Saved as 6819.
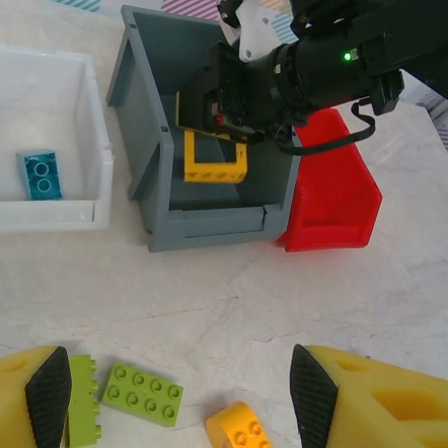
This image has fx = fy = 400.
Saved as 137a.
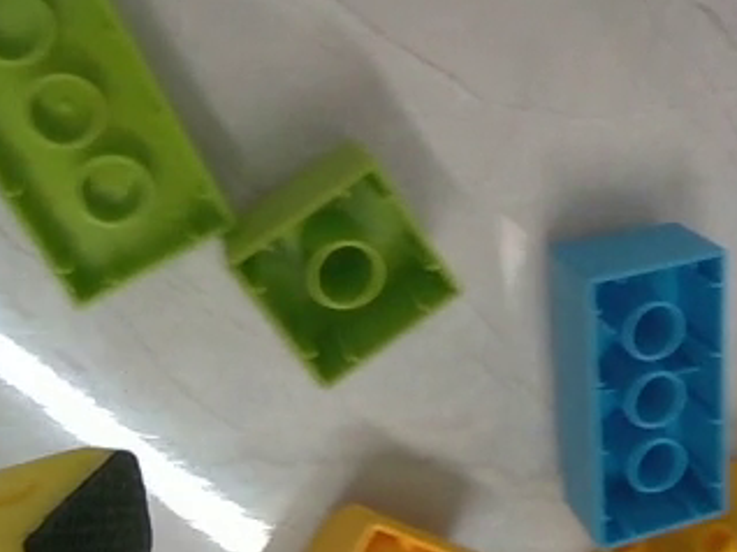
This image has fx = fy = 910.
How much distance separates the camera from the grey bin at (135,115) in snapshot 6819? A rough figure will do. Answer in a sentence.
The grey bin at (135,115) in snapshot 6819 sits about 17 inches away.
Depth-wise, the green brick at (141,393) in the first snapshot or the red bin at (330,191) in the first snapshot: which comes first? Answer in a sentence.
It looks like the green brick is nearer.
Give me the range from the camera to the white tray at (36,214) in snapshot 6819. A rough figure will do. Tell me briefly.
About 14 inches from the camera.
